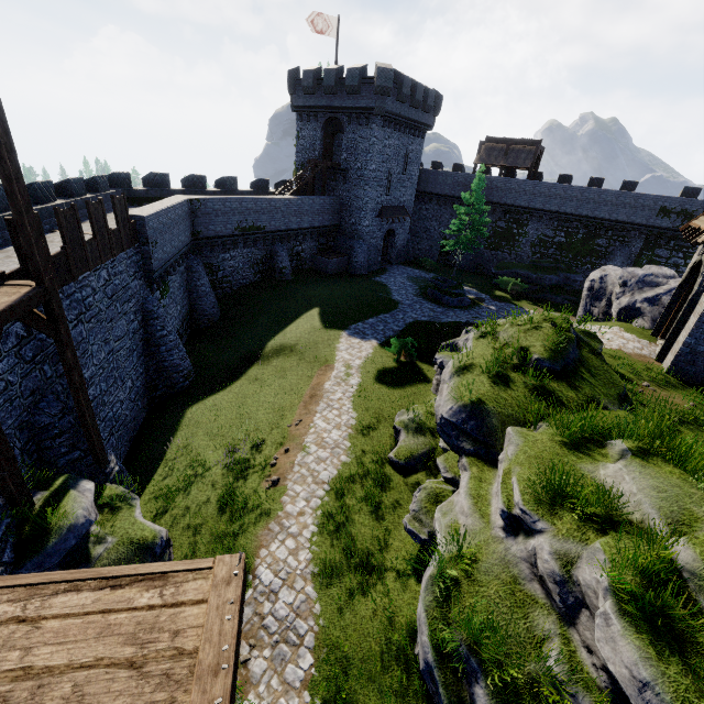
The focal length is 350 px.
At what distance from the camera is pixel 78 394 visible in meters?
9.88

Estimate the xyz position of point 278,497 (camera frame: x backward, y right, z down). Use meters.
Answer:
(-11.38, -2.36, 4.71)

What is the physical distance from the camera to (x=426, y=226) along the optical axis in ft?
150

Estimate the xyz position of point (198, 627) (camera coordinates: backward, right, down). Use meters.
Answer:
(-3.30, -1.44, 2.58)

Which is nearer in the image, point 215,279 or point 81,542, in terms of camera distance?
point 81,542

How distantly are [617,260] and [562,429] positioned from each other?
35.9m

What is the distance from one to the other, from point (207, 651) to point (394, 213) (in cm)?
3892

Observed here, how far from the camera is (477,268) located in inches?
1716

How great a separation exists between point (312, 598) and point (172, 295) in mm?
18806

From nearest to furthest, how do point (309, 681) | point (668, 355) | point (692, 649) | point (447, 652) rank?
1. point (692, 649)
2. point (447, 652)
3. point (309, 681)
4. point (668, 355)

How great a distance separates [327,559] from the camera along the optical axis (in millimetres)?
9625

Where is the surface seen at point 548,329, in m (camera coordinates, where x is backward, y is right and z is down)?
(-11.03, 6.15, -0.71)

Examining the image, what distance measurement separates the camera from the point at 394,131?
33.2 m

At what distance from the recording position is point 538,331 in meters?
11.5

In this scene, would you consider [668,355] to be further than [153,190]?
No

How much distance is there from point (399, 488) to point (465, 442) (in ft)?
12.9

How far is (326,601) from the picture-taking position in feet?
28.7

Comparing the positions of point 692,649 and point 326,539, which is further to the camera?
point 326,539

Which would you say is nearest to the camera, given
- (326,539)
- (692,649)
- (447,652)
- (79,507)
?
(692,649)

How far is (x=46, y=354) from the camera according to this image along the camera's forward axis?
1029cm

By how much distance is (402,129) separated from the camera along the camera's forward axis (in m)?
34.0

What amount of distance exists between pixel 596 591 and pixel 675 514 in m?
1.81

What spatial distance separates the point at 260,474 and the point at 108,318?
8.57m
